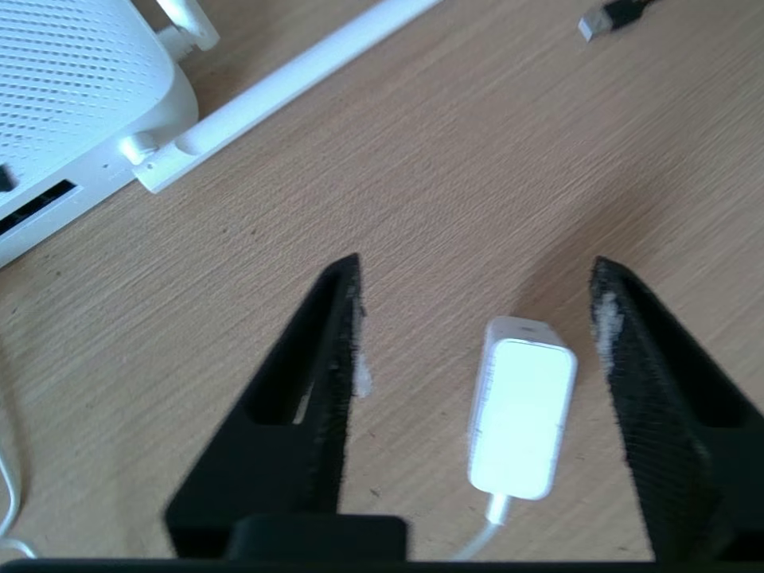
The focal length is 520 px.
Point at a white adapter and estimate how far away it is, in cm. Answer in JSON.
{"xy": [530, 364], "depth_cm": 17.1}
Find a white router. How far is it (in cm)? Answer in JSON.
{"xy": [60, 98], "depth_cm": 23.4}
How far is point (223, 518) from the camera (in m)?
0.070
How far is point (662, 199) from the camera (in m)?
0.257
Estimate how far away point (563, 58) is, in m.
0.279
